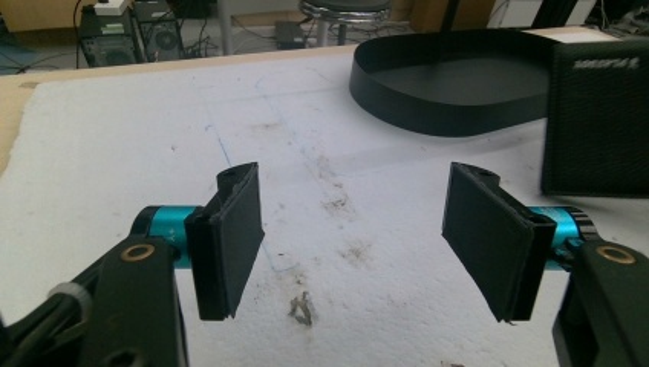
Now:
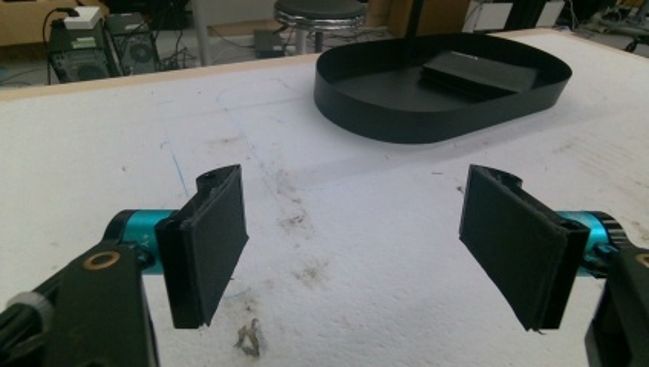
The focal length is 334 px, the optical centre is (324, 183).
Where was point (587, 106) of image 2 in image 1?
hidden
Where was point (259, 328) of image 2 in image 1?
[310, 299]
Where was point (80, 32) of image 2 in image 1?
[109, 19]
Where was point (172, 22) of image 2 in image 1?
[196, 10]
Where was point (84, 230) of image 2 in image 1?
[142, 202]
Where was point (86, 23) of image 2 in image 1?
[115, 10]
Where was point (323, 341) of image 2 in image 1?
[370, 315]
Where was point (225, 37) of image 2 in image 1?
[247, 27]
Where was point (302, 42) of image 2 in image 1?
[323, 34]
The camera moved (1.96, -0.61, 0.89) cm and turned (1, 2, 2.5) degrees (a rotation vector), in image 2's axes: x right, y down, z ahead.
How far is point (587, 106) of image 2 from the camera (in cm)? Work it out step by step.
Same point in image 1: hidden, so can't triangulate
Estimated depth ≈ 37.9 cm
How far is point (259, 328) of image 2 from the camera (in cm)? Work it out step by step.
Same point in image 1: (310, 299)
Lens distortion: small
Without the rotation = (310, 299) rotated by (-1, -2, -2.5) degrees = (303, 307)
Disparity in x = 303 - 259 = 44 px
Pixels from centre = 303 - 324 = -21 px
Depth = (focal length × move right - pixels from centre × move ahead) / disparity = (334 × 1.96 - (-21) × 0.89) / 44 = (654.64 - (-18.69)) / 44 = 673.33 / 44 = 15.3 cm
